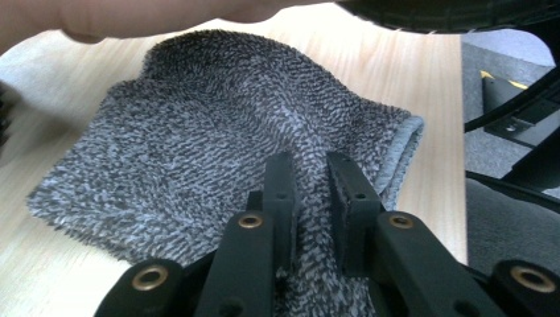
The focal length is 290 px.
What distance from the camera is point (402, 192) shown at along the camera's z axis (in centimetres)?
14.8

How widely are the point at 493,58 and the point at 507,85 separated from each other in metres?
0.166

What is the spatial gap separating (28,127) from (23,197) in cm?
3.7

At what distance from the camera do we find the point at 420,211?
14.4 cm

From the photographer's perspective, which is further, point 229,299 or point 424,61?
point 424,61

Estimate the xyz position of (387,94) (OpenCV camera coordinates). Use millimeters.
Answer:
(69, -40, 181)

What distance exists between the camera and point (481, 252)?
19.9 cm

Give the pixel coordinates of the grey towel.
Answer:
(218, 144)

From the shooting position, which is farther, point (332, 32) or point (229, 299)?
point (332, 32)

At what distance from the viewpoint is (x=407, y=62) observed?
198 mm

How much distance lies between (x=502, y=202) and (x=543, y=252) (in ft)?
0.143

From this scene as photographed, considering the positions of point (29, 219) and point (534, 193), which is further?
point (534, 193)

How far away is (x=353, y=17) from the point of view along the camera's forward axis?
0.213m

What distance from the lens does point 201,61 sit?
4.79 inches

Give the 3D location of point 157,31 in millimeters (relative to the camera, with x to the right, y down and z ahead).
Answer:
(-43, -45, 101)

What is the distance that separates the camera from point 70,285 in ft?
0.355

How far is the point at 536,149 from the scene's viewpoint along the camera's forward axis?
1.094ft

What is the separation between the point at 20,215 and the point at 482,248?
0.881 feet
